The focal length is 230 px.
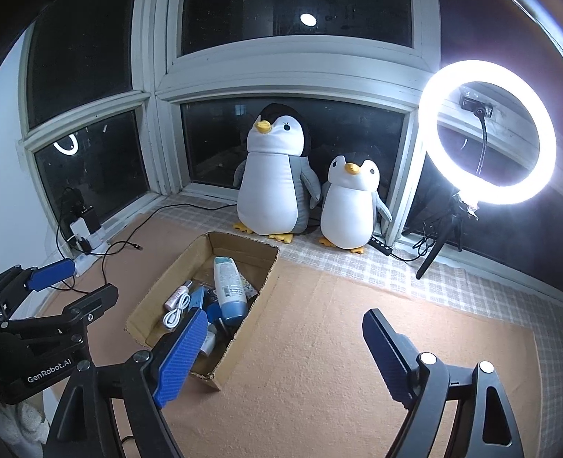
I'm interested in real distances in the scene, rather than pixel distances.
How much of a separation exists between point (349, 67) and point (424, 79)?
0.481ft

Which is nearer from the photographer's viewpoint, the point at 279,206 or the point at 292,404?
the point at 292,404

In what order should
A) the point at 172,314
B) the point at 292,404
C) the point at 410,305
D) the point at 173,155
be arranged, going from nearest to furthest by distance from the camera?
the point at 292,404 < the point at 172,314 < the point at 410,305 < the point at 173,155

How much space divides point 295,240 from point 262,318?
0.736 feet

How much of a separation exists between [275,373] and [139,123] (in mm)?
773

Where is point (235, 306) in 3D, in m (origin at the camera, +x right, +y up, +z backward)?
(-0.071, -0.116, -0.323)

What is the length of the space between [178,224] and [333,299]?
454mm

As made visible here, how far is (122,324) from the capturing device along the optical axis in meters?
0.319

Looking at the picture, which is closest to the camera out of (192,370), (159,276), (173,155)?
(192,370)

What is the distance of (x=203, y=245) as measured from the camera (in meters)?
0.449

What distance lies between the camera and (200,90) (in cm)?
48.8

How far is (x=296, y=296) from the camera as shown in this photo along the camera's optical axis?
1.301 feet

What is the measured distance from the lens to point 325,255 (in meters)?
0.490

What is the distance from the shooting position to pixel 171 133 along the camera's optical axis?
0.628 meters

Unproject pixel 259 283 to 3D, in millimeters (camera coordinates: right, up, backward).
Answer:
(-41, -100, -410)

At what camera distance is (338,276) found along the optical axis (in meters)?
0.436

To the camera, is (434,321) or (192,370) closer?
(192,370)

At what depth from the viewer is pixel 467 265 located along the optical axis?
454 mm

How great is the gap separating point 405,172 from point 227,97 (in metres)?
0.484

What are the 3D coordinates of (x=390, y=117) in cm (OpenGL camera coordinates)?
(23.7, 25.2, -41.5)

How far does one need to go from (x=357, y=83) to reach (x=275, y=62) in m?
0.177

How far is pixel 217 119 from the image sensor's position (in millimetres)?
592

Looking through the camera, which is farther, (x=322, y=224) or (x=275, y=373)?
(x=322, y=224)
